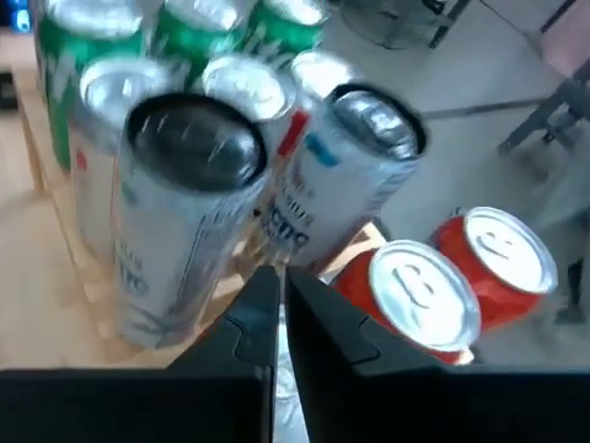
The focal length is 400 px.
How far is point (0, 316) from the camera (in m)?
0.385
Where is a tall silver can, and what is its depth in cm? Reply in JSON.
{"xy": [121, 80], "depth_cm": 20.4}
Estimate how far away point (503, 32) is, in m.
3.860
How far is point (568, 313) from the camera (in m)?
1.825
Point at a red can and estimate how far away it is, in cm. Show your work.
Position in the image: (503, 259)
Edges: (471, 210), (528, 312)
Size in the image = sqrt((528 - 471)^2 + (312 - 210)^2) = 117 px
Physical size ≈ 6.0 cm
Distance from the camera = focal length * physical size / size in the image = 400 * 6.0 / 117 = 20.5 cm
